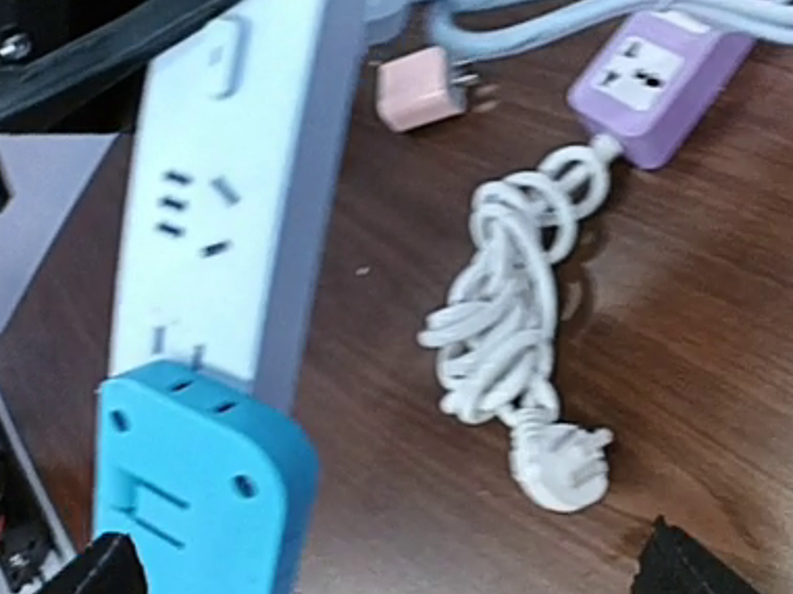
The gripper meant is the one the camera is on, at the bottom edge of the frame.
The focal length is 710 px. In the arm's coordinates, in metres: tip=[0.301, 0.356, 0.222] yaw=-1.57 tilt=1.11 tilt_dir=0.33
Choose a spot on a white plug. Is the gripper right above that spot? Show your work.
White plug: at (560, 469)
Where the gripper would land: (678, 579)
Offset right in the picture: about -0.032 m
Offset up in the picture: about 0.048 m
Picture right, in the arm's axes = (cos(yaw), sin(yaw)) = (cos(-1.57), sin(-1.57)) = (0.001, -1.000)
Picture up, in the arm's axes = (-sin(yaw), cos(yaw)) = (1.000, 0.001)
Move = offset right * picture right + offset up * picture up = -0.032 * (0.001, -1.000) + 0.048 * (1.000, 0.001) = (0.048, 0.032) m
Goal = tip + move = (0.301, 0.356) + (0.048, 0.032) = (0.349, 0.388) m
Length of the move = sqrt(0.048^2 + 0.032^2) = 0.058 m
Lined up (within 0.02 m)? 0.058 >= 0.02, so no
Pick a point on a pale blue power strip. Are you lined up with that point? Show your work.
Pale blue power strip: at (205, 474)
Where the gripper would land: (678, 579)
Offset right in the picture: about -0.057 m
Offset up in the picture: about 0.025 m
Picture right, in the arm's axes = (cos(yaw), sin(yaw)) = (cos(-1.57), sin(-1.57)) = (0.001, -1.000)
Picture up, in the arm's axes = (-sin(yaw), cos(yaw)) = (1.000, 0.001)
Move = offset right * picture right + offset up * picture up = -0.057 * (0.001, -1.000) + 0.025 * (1.000, 0.001) = (0.025, 0.057) m
Goal = tip + move = (0.301, 0.356) + (0.025, 0.057) = (0.326, 0.413) m
Length of the move = sqrt(0.025^2 + 0.057^2) = 0.062 m
Lined up (within 0.02 m)? 0.062 >= 0.02, so no
